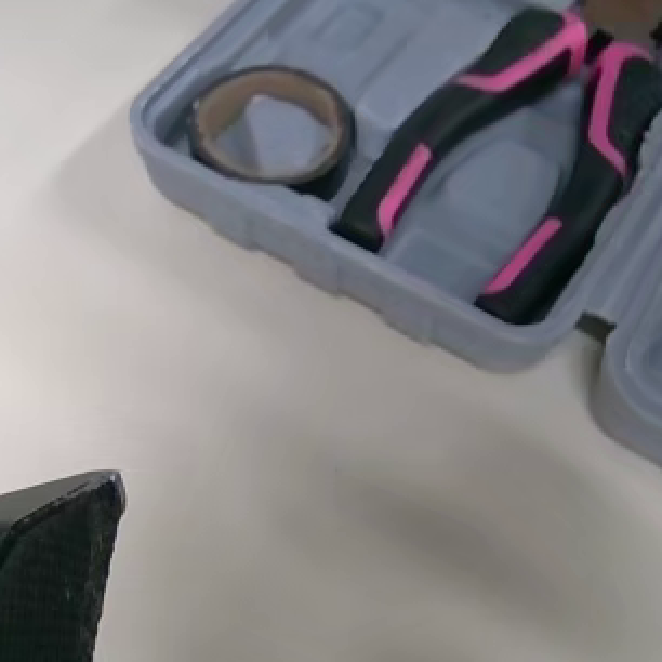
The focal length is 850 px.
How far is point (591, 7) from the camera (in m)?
0.248
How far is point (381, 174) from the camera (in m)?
0.209
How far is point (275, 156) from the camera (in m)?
0.220
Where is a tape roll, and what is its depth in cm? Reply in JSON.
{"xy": [219, 107], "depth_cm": 22.5}
